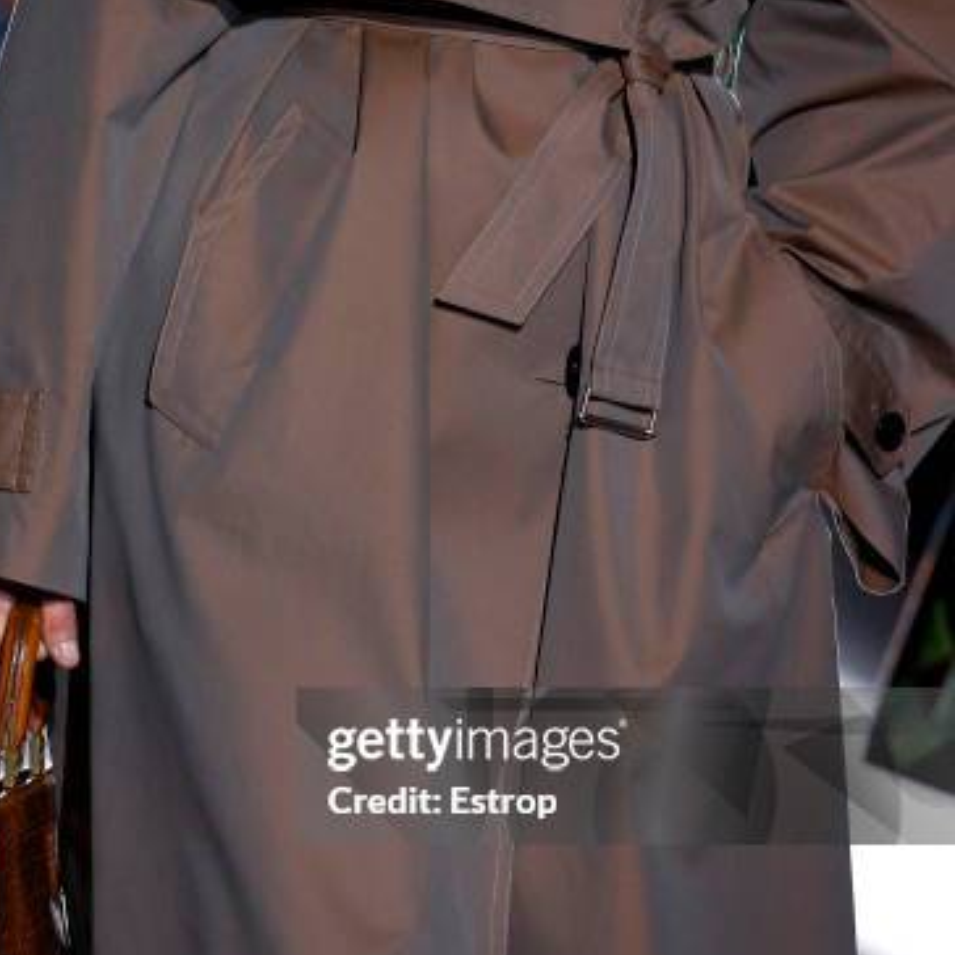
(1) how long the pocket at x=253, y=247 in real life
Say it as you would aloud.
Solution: twenty-six centimetres
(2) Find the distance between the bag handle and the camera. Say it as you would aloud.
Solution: two hundred thirty-six centimetres
